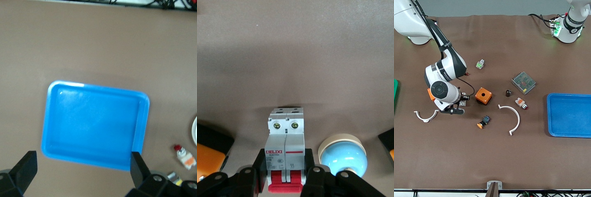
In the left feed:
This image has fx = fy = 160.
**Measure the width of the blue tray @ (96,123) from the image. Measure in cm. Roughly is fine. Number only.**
34

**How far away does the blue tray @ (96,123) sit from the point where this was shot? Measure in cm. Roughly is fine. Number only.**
55

